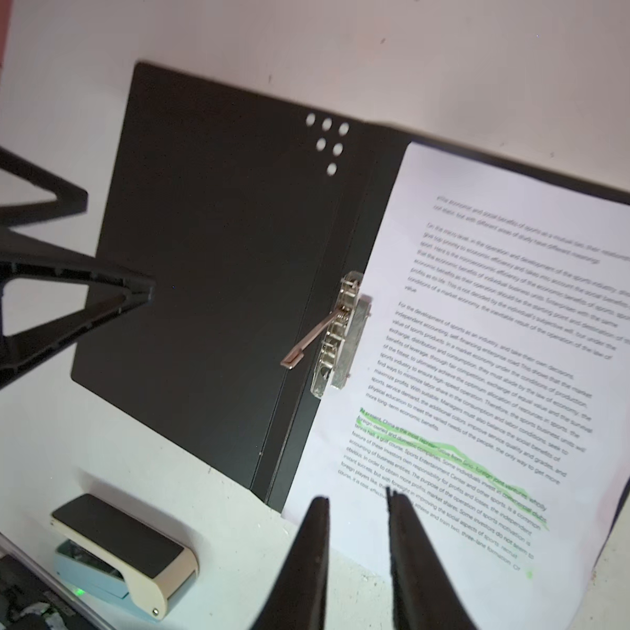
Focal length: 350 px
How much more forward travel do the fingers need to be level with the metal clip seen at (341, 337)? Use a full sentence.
The remaining forward travel before the fingers are even with the metal clip seen at (341, 337) is 185 mm.
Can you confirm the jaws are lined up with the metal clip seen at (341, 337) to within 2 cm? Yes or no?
No.
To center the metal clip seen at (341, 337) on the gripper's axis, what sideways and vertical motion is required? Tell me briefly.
You'd move 8 mm to the left and 57 mm down.
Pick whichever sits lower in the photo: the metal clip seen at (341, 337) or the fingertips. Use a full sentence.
The fingertips are lower in the photo.
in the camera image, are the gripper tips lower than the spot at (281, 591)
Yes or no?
No.
